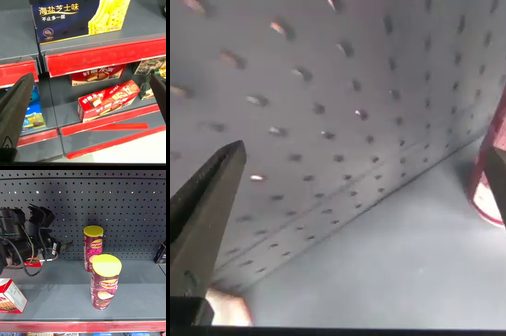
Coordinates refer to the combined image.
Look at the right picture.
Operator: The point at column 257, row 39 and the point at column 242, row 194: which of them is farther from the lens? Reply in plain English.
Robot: Of the point at column 257, row 39 and the point at column 242, row 194, the one with the larger depth is the point at column 242, row 194.
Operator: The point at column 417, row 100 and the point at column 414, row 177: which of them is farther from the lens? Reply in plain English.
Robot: Of the point at column 417, row 100 and the point at column 414, row 177, the one with the larger depth is the point at column 414, row 177.
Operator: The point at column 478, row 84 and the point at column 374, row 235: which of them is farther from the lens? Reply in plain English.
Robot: Of the point at column 478, row 84 and the point at column 374, row 235, the one with the larger depth is the point at column 374, row 235.
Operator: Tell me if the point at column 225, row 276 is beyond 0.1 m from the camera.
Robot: Yes
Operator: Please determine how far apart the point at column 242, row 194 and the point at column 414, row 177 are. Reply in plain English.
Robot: The direct distance between the point at column 242, row 194 and the point at column 414, row 177 works out to 0.164 m.
